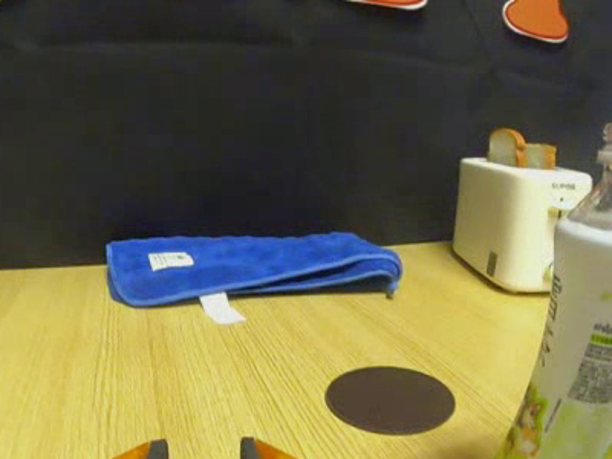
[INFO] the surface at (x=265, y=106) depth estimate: 13 inches
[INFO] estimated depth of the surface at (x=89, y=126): 11 inches
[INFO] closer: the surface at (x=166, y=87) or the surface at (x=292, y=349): the surface at (x=292, y=349)
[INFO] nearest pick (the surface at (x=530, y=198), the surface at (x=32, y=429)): the surface at (x=32, y=429)
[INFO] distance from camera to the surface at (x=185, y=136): 12 inches
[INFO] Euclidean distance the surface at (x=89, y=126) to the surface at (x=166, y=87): 2 inches
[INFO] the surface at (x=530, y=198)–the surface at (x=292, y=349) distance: 8 inches
